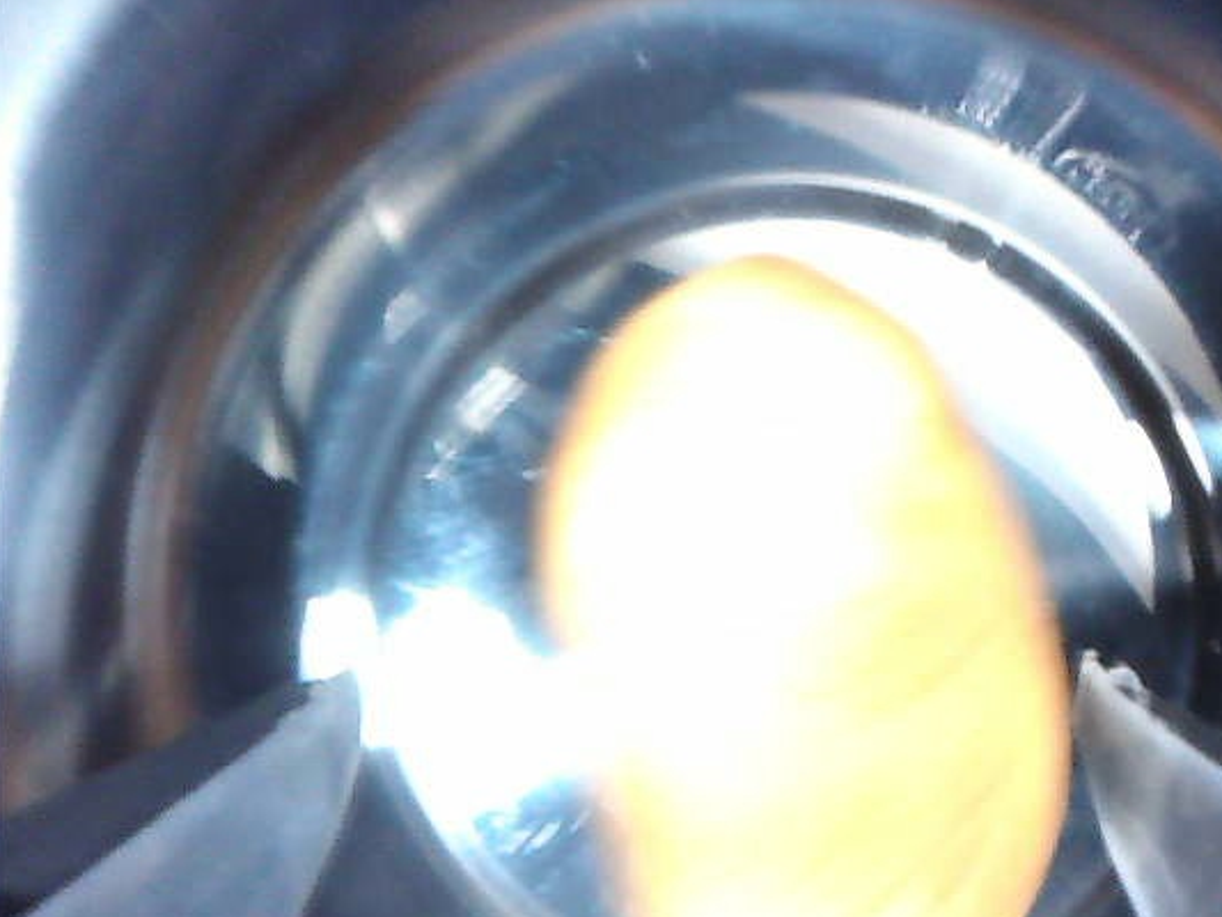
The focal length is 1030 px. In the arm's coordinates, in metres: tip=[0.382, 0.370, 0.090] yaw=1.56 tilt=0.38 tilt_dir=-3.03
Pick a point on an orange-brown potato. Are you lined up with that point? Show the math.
Orange-brown potato: pixel (794, 629)
Going straight down, the gripper lands at: (741, 686)
Gap right in the picture ≈ 0.007 m
Gap up in the picture ≈ 0.011 m
Picture right, in the arm's axes = (cos(yaw), sin(yaw)) = (cos(1.56), sin(1.56)) = (0.011, 1.000)
Picture up, in the arm's axes = (-sin(yaw), cos(yaw)) = (-1.000, 0.011)
Move = gap right × picture right + gap up × picture up = 0.007 × (0.011, 1.000) + 0.011 × (-1.000, 0.011) = (-0.011, 0.007) m
Target = tip + move = (0.382, 0.370) + (-0.011, 0.007) = (0.371, 0.377) m
Distance to move = √((-0.011)² + 0.007²) = 0.013 m
Lined up (within 0.02 m)? 0.013 < 0.02, so yes
